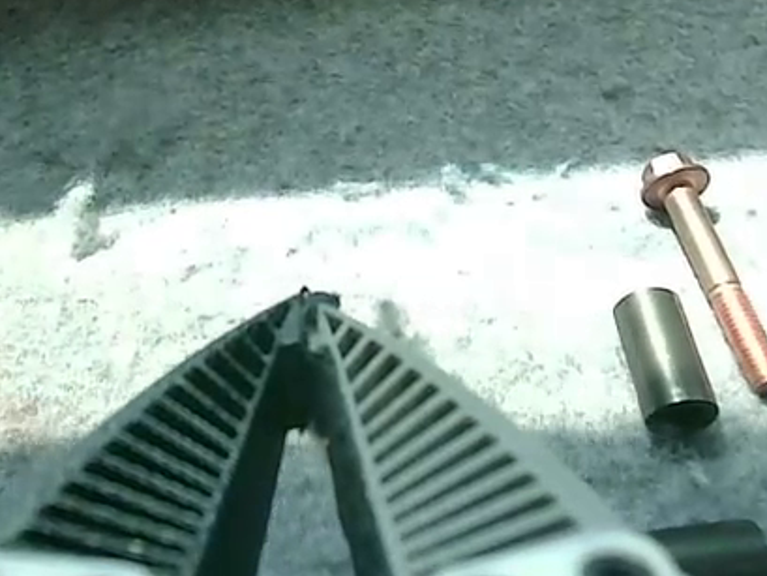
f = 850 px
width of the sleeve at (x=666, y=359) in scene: 1.7 cm
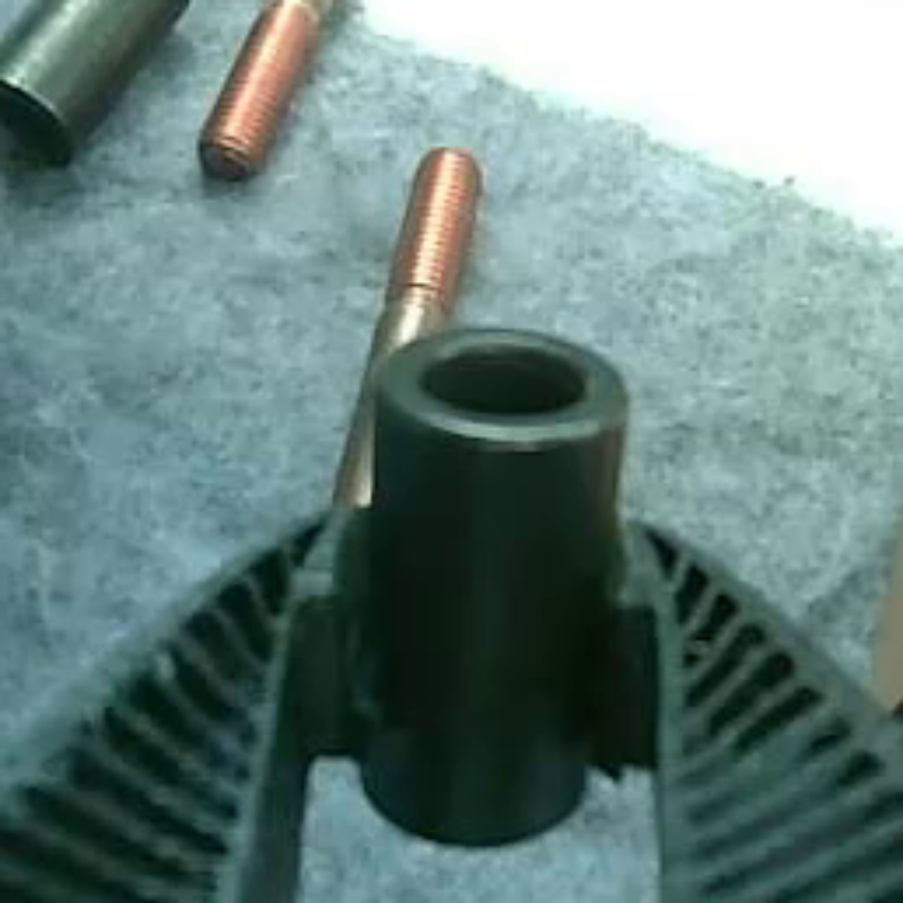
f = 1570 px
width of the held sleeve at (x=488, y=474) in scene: 1.9 cm
